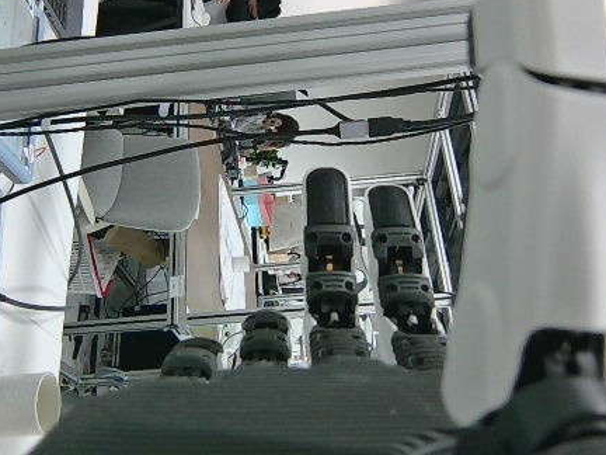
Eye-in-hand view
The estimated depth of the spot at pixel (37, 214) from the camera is 1.101m.
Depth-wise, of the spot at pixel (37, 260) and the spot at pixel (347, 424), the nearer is the spot at pixel (347, 424).
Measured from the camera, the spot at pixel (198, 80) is 0.542m away.
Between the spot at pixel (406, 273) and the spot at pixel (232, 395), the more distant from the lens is the spot at pixel (406, 273).
